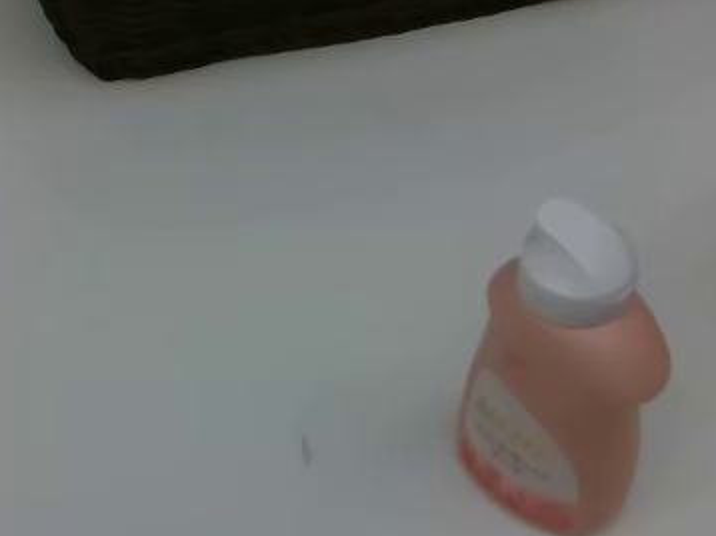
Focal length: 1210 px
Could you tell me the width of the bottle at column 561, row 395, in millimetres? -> 47
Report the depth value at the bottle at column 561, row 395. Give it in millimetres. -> 317
